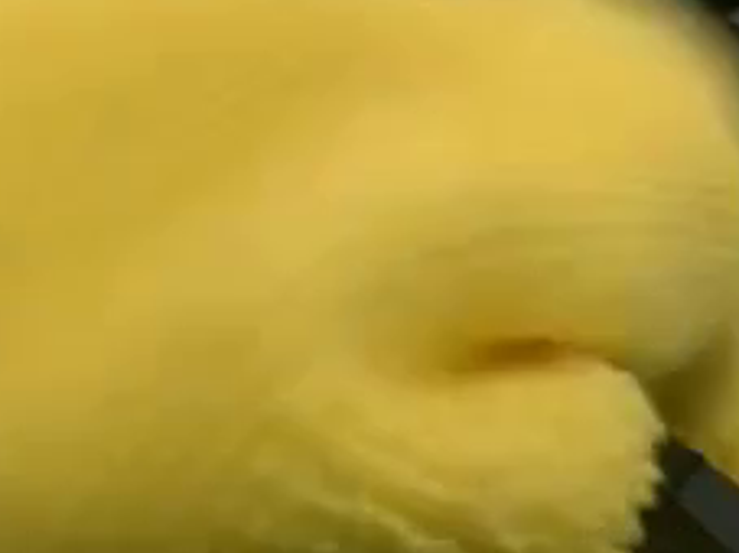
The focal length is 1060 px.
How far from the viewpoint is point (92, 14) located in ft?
0.248

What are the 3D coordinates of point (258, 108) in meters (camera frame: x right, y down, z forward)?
(-0.008, -0.012, 0.075)

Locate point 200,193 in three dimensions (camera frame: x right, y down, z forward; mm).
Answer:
(-12, -6, 74)

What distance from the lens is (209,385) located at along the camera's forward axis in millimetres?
67

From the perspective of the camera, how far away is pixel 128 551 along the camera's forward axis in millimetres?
67

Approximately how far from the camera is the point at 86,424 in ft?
0.222

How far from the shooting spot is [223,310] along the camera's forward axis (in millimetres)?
69

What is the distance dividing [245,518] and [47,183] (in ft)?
0.090

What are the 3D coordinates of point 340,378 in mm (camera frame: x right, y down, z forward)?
(-2, 6, 68)

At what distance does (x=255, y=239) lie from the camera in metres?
0.071

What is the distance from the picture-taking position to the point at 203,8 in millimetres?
75

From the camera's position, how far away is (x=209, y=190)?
0.242 feet

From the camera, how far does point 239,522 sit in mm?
67
